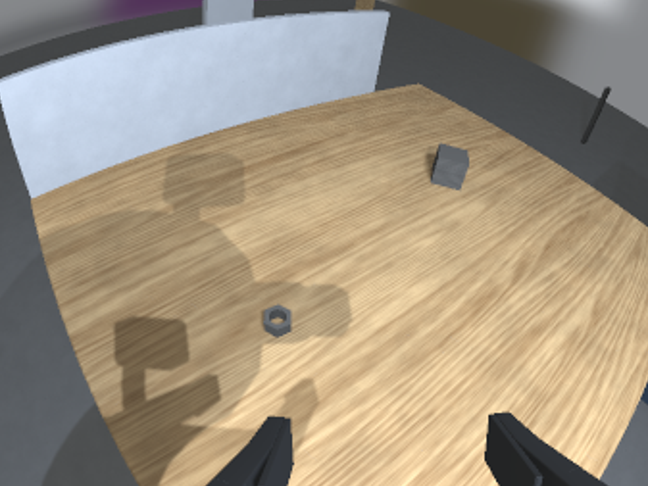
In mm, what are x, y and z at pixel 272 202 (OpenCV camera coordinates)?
(-66, -51, 530)

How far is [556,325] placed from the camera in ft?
1.376

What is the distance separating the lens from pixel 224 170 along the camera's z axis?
573mm

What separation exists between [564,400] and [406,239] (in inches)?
10.35

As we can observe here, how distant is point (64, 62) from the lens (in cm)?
53.2

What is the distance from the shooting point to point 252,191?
1.784 ft

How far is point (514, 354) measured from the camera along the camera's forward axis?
15.28 inches

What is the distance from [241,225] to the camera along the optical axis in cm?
49.3

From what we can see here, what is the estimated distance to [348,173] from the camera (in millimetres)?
594

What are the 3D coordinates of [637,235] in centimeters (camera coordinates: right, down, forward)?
(53.1, -1.6, 57.2)

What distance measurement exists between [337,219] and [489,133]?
0.432 m

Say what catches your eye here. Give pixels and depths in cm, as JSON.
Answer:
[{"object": "cube", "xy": [450, 166], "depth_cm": 57.2}, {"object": "nut", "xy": [277, 314], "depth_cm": 39.7}]

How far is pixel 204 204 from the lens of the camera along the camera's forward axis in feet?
1.691
